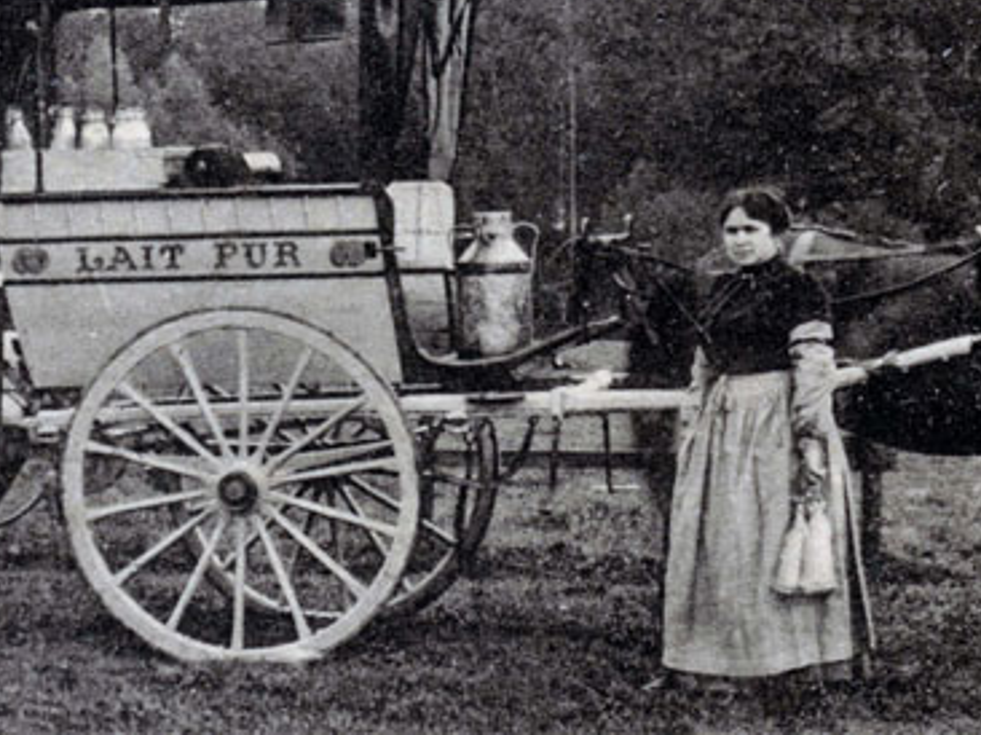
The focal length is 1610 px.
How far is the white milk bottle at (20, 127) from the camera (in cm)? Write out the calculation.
Endpoints: (17, 106), (19, 149)
True size ≈ 16.9 cm
Size in the image = √((19 - 17)² + (149 - 106)²) = 43 px
Depth = focal length × true size / size in the image = 1610 × 16.9 / 43 = 632.8 cm
